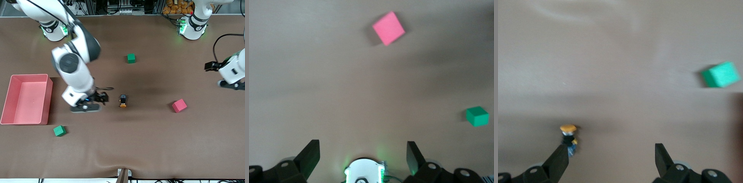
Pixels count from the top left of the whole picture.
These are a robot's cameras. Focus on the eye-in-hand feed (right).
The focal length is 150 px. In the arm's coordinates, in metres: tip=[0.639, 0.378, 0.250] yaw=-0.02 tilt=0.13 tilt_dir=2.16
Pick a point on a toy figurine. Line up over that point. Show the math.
Toy figurine: pixel (569, 137)
Spot straight below the gripper: (623, 112)
Offset right in the image ≈ -0.147 m
Offset up in the image ≈ -0.065 m
Image right, in the arm's axes = (cos(yaw), sin(yaw)) = (cos(-0.02), sin(-0.02)) = (1.000, -0.020)
Image up, in the arm's axes = (-sin(yaw), cos(yaw)) = (0.020, 1.000)
Move = offset right * image right + offset up * image up = -0.147 * (1.000, -0.020) + (-0.065) * (0.020, 1.000) = (-0.148, -0.062) m
Goal = tip + move = (0.639, 0.378) + (-0.148, -0.062) = (0.491, 0.316) m
Distance to move = sqrt((-0.148)^2 + (-0.062)^2) = 0.160 m
Lined up before moving (within 0.02 m)? 0.160 >= 0.02, so no
